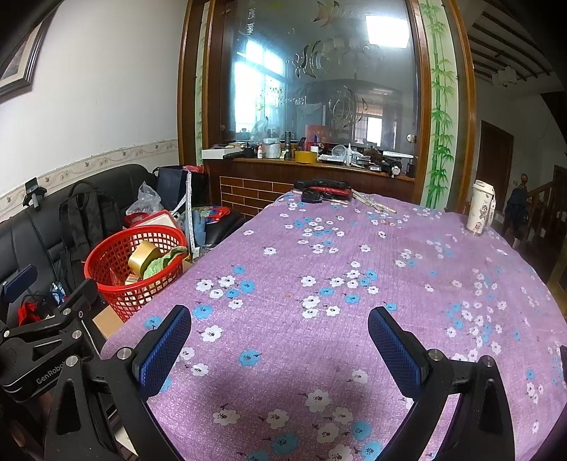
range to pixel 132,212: 0.959 meters.
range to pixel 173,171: 1.091 meters.
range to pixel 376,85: 0.818 meters.
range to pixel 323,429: 0.136 meters.
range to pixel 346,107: 0.946 meters.
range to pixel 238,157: 1.158 meters.
